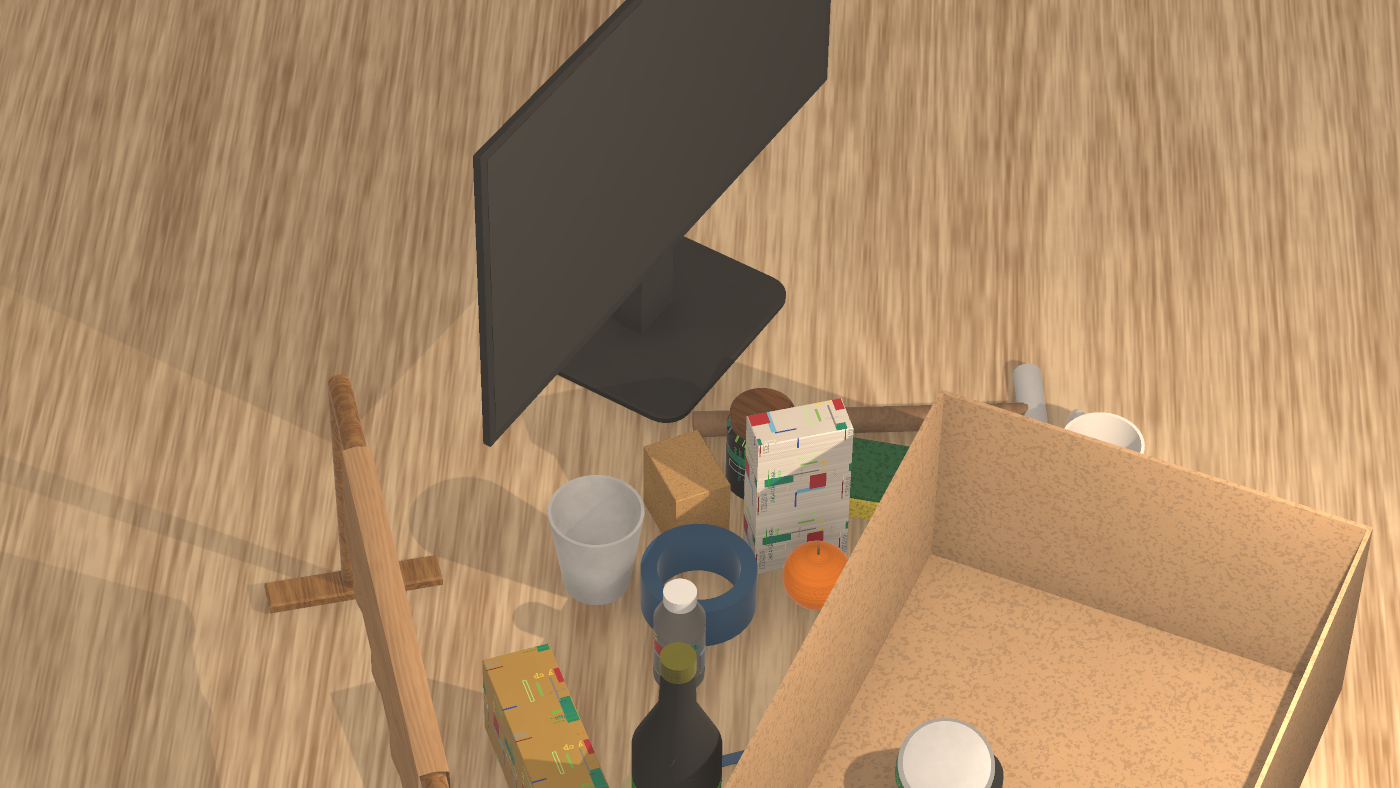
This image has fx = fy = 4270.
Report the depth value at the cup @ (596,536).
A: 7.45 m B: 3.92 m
B
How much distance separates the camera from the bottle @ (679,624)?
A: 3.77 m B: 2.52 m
A
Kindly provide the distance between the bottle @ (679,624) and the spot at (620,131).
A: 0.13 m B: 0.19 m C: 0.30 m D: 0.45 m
D
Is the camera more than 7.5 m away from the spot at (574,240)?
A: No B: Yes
A
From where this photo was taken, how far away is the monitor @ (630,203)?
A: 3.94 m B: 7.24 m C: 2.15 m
A
